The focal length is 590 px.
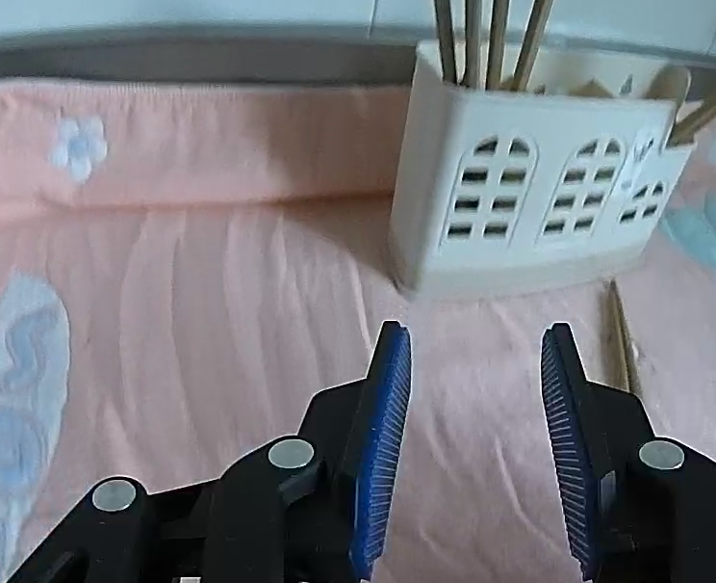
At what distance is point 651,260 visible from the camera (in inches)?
16.20

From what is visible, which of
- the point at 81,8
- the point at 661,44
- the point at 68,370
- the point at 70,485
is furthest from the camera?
the point at 661,44

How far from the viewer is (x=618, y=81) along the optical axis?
34.9 cm

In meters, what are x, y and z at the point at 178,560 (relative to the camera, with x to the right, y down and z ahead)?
(-0.026, 0.038, 0.074)

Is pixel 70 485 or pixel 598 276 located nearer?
pixel 70 485

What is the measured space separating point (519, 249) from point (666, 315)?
0.406 ft

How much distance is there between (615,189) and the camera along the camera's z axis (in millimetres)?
335

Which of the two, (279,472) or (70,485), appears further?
(70,485)

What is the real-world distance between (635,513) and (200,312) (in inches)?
11.82

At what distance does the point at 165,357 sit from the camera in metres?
0.316

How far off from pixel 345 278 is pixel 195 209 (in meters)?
0.118

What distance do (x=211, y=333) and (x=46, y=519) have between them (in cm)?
14.2

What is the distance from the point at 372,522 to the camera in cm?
8.2

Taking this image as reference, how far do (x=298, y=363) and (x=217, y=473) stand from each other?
0.260ft

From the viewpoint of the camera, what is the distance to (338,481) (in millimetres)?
83

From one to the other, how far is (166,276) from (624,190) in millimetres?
289

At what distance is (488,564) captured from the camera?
9.73 inches

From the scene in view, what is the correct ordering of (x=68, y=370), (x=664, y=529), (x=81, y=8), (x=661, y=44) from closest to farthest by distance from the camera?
(x=664, y=529) < (x=68, y=370) < (x=81, y=8) < (x=661, y=44)

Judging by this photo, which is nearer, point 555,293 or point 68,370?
point 68,370

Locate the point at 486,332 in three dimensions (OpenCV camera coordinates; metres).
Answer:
(0.076, 0.026, 0.350)

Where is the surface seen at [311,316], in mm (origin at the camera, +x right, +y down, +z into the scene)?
(-27, 15, 347)

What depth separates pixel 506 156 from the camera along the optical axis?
0.978ft

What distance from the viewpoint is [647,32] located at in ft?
1.412
